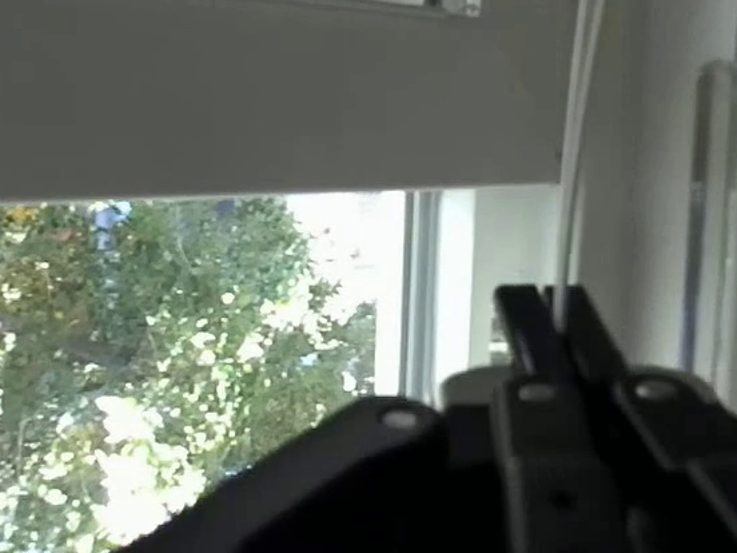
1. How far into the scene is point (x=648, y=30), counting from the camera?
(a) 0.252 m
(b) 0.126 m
(a) 0.252 m
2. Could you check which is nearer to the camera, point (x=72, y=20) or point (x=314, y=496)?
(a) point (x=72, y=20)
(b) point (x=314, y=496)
(b) point (x=314, y=496)
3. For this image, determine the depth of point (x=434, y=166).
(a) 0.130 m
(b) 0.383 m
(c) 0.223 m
(c) 0.223 m
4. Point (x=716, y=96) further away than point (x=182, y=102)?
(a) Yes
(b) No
(a) Yes
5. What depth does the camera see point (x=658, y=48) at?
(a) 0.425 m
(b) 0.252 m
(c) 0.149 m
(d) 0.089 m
(b) 0.252 m
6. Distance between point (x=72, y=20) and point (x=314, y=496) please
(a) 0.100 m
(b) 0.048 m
(a) 0.100 m
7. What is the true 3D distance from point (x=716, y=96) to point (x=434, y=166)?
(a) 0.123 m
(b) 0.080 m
(b) 0.080 m
